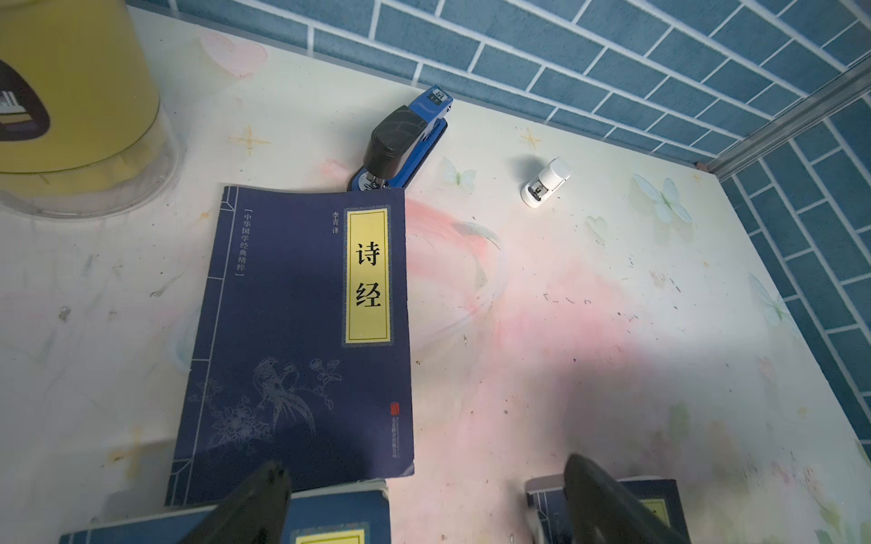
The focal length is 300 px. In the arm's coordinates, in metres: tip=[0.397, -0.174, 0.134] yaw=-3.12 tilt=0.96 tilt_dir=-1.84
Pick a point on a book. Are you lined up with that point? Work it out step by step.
Book: at (297, 395)
Going straight down, the gripper lands at: (360, 454)
Gap right in the picture ≈ -0.039 m
Gap up in the picture ≈ 0.031 m
Picture right, in the arm's axes = (cos(yaw), sin(yaw)) = (cos(-3.12), sin(-3.12)) = (-1.000, -0.022)
Picture up, in the arm's axes = (-sin(yaw), cos(yaw)) = (0.022, -1.000)
Move = gap right · picture right + gap up · picture up = -0.039 · (-1.000, -0.022) + 0.031 · (0.022, -1.000) = (0.040, -0.030) m
Goal = tip + move = (0.397, -0.174) + (0.040, -0.030) = (0.437, -0.204) m
Distance to move = √(0.040² + (-0.030)²) = 0.050 m
Lined up (within 0.02 m)? 0.050 ≥ 0.02, so no
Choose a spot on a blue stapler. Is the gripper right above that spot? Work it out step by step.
Blue stapler: at (406, 134)
Going straight down, the gripper lands at: (360, 454)
Gap right in the picture ≈ 0.007 m
Gap up in the picture ≈ 0.204 m
Picture right, in the arm's axes = (cos(yaw), sin(yaw)) = (cos(-3.12), sin(-3.12)) = (-1.000, -0.022)
Picture up, in the arm's axes = (-sin(yaw), cos(yaw)) = (0.022, -1.000)
Move = gap right · picture right + gap up · picture up = 0.007 · (-1.000, -0.022) + 0.204 · (0.022, -1.000) = (-0.003, -0.204) m
Goal = tip + move = (0.397, -0.174) + (-0.003, -0.204) = (0.394, -0.378) m
Distance to move = √((-0.003)² + (-0.204)²) = 0.204 m
Lined up (within 0.02 m)? 0.204 ≥ 0.02, so no
